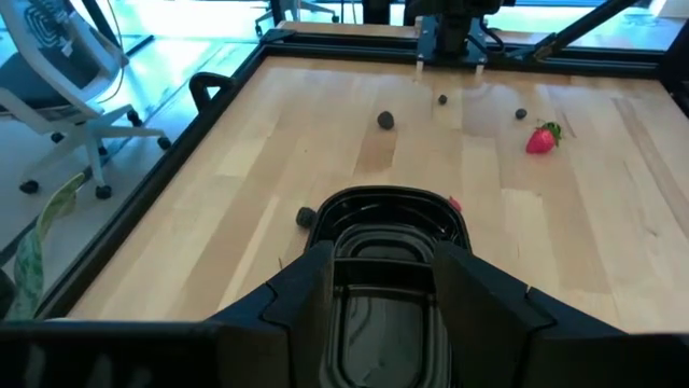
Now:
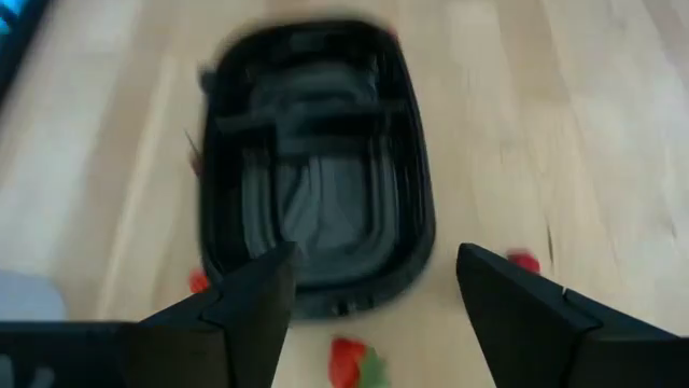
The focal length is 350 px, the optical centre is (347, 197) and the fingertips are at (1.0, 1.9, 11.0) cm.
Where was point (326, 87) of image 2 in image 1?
[400, 242]
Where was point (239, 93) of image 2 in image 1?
[331, 232]
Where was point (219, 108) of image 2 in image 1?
[315, 245]
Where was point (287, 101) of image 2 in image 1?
[368, 247]
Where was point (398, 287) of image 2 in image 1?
out of view
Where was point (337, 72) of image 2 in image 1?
[410, 232]
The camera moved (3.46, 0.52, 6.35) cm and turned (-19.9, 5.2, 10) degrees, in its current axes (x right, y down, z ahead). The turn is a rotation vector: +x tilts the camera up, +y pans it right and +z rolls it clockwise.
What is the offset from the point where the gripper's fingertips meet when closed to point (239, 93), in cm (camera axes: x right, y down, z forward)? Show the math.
Match in image 1: (331, 232)
Lens distortion: small
Without the rotation = (331, 232) rotated by (19.9, -5.2, -10) degrees = (294, 114)
Parallax in x = 294 − 239 = 55 px
Pixels from centre = 294 − 347 = -53 px
Depth = (focal length × move right − pixels from centre × move ahead) ÷ parallax = (350 × 3.46 − (-53) × 6.35) ÷ 55 = (1211 − (-336.55)) ÷ 55 = 1547.55 ÷ 55 = 28.1 cm
Right of the camera ≈ -8.8 cm
Down from the camera ≈ -8.5 cm
Offset = (right, down, depth) − fingertips = (-8.8, -8.5, 28.1) − (1.0, 1.9, 11.0) = (-9.8, -10.4, 17.1) cm
Is that point where the fingertips would close? no
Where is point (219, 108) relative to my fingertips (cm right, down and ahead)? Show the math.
Match in image 1: (315, 245)
Lens distortion: small
Without the rotation = (315, 245) rotated by (19.9, -5.2, -10) degrees = (280, 130)
Parallax in x = 280 − 219 = 61 px
Pixels from centre = 280 − 347 = -67 px
Depth = (focal length × move right − pixels from centre × move ahead) ÷ parallax = (350 × 3.46 − (-67) × 6.35) ÷ 61 = (1211 − (-425.45)) ÷ 61 = 1636.45 ÷ 61 = 26.8 cm
Right of the camera = (x − centre x) × depth ÷ focal length = (219 − 347) × 26.8 ÷ 350 = -9.8 cm
Down from the camera = (y − centre y) × depth ÷ focal length = (108 − 197) × 26.8 ÷ 350 = -6.8 cm
Offset = (right, down, depth) − fingertips = (-9.8, -6.8, 26.8) − (1.0, 1.9, 11.0) = (-10.8, -8.7, 15.8) cm
Is that point where the fingertips would close? no
